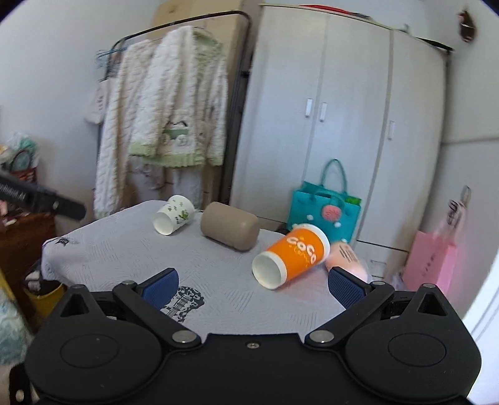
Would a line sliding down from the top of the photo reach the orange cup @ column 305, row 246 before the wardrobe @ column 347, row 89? no
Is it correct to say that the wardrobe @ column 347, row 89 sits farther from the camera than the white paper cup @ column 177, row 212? yes
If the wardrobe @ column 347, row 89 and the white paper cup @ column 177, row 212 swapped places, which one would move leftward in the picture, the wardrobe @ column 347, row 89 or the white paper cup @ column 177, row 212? the wardrobe
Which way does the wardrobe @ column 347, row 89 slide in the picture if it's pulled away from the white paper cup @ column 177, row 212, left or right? right
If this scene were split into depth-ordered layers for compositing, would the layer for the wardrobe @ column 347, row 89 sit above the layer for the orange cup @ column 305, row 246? no
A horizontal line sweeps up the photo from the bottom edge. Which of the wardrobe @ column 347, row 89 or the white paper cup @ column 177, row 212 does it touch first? the white paper cup
